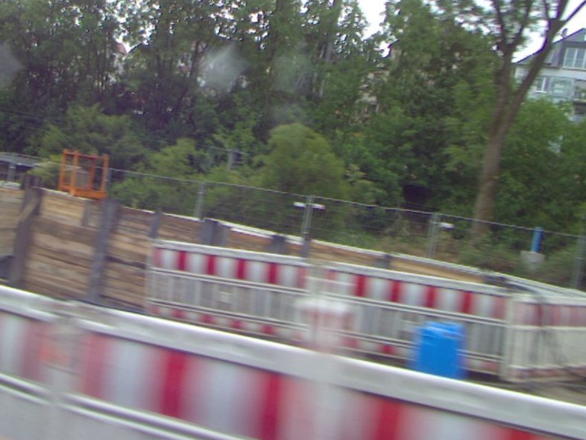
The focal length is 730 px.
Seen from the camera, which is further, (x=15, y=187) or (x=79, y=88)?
(x=79, y=88)

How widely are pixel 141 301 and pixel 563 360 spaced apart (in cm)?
542

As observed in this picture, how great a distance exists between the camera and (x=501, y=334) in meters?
9.41

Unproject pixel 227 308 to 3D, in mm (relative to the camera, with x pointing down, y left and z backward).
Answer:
(1160, 908, -9993)

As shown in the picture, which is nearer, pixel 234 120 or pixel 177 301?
pixel 177 301

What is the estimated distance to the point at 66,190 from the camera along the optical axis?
75.4ft

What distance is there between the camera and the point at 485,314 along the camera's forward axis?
29.5 feet

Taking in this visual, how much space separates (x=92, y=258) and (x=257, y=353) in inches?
135

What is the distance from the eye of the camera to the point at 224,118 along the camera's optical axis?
49511 millimetres

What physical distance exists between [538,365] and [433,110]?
1518 inches

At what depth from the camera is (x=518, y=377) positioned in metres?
9.14

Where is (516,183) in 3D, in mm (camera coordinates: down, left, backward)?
(-2006, -12249, -45043)

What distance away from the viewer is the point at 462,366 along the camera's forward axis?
26.9ft

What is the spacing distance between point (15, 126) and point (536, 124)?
33.9m

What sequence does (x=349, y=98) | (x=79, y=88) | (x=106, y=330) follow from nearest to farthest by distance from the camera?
(x=106, y=330) < (x=349, y=98) < (x=79, y=88)

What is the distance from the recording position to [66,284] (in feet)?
35.1

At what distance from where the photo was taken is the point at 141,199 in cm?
2652

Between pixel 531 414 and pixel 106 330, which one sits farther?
pixel 106 330

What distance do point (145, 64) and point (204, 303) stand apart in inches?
1916

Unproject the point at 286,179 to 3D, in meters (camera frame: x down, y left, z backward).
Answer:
(-1.30, 0.30, -24.72)

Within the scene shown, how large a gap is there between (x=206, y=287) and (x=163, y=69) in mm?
41345

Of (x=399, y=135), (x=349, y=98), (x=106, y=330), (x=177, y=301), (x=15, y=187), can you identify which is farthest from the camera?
(x=349, y=98)

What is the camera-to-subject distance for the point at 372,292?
29.1 feet
